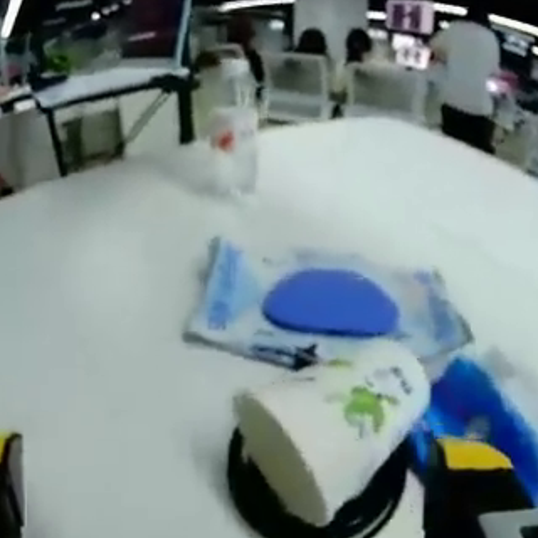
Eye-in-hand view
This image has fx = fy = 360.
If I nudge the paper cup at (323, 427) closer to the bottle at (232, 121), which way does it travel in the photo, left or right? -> Left.
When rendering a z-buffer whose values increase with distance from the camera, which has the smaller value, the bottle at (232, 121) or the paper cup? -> The paper cup.
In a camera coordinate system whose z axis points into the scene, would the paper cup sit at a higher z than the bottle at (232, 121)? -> No.
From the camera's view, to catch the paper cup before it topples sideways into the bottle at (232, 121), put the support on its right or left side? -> Left.
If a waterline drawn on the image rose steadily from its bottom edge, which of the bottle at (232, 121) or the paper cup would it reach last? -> The bottle.
